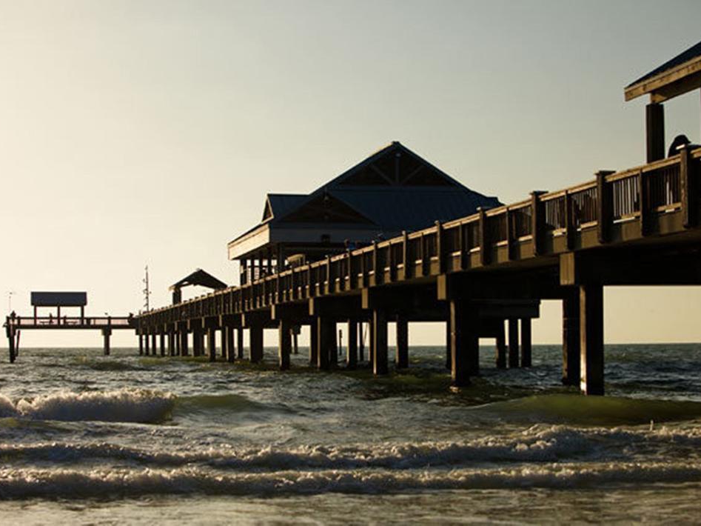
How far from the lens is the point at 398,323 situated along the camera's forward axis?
2243 inches

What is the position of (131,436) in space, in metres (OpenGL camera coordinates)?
(-3.65, -2.89, -21.72)

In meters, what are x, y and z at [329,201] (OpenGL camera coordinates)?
(-1.21, 3.49, -73.62)

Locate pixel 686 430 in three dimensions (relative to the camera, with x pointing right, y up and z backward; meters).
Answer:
(5.41, -2.69, -21.00)

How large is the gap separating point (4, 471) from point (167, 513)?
3.51 meters

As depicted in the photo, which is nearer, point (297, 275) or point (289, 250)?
point (297, 275)

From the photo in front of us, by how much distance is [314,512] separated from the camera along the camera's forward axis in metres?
14.4

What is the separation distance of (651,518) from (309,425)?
36.0 feet

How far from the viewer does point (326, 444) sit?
66.0 feet

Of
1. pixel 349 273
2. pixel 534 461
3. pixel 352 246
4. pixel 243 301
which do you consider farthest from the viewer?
pixel 243 301

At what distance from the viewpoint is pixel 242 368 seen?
69785 millimetres

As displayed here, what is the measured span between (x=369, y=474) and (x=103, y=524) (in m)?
4.22

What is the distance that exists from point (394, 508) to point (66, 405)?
1445 cm

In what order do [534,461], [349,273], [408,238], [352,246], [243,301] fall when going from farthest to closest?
[243,301]
[352,246]
[349,273]
[408,238]
[534,461]

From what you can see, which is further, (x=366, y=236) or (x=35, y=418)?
(x=366, y=236)

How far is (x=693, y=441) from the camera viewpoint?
1987cm

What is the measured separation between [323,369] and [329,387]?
17747 millimetres

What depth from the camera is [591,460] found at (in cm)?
1836

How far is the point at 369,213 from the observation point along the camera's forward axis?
73443 mm

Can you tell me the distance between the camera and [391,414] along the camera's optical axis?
26.4 metres

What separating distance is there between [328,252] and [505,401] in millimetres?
47498

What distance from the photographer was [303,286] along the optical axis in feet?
183
